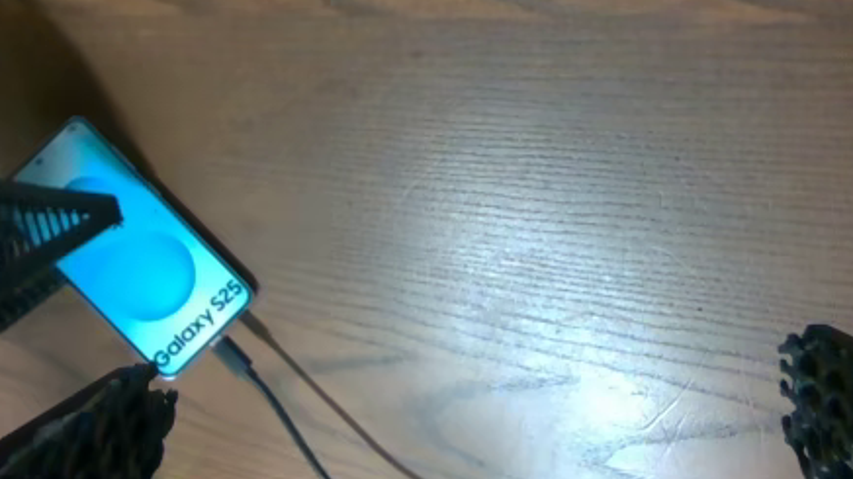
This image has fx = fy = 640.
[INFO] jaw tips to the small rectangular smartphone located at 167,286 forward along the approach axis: 0.22 m.
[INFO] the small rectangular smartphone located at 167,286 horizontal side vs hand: Left.
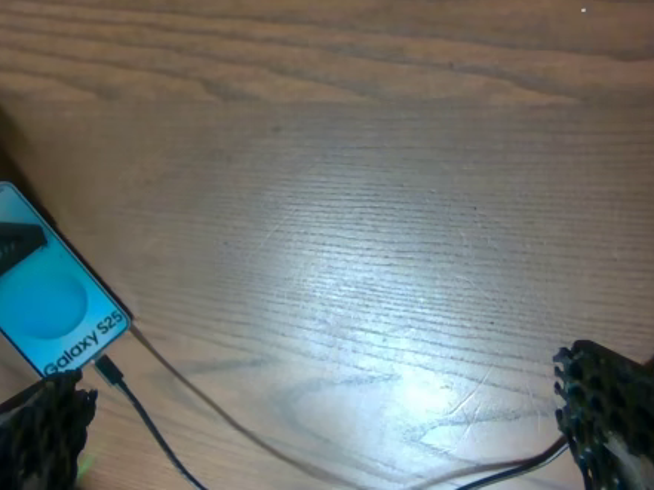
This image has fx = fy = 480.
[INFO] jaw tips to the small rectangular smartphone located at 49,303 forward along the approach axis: 0.22 m.
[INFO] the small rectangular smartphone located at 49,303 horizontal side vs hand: Left.
